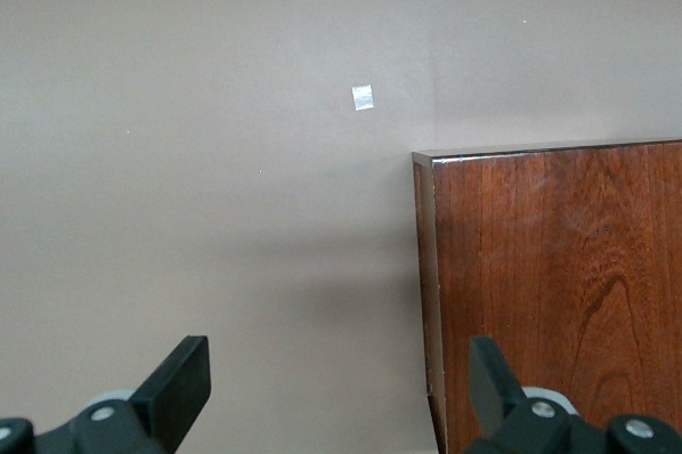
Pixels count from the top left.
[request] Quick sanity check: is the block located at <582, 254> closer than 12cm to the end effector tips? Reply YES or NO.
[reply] NO.
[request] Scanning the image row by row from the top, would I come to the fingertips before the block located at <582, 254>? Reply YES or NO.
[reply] NO.
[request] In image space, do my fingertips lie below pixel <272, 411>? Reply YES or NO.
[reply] NO.
